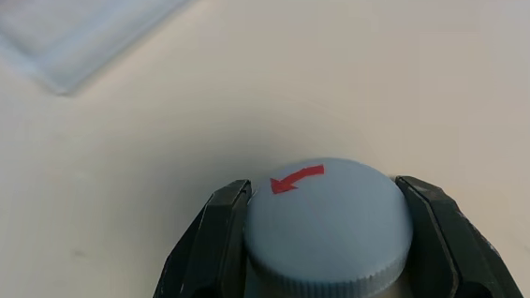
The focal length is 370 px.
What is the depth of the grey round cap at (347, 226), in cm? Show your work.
Real size ≈ 4.7 cm
Edges: (248, 251), (408, 211)
Size in pixels = √((408 − 248)² + (251 − 211)²) = 165 px
Depth = focal length × real size ÷ size in pixels = 370 × 4.7 ÷ 165 = 10.5 cm
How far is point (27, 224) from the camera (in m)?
0.141
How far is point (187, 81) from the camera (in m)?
0.173
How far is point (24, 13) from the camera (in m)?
0.216
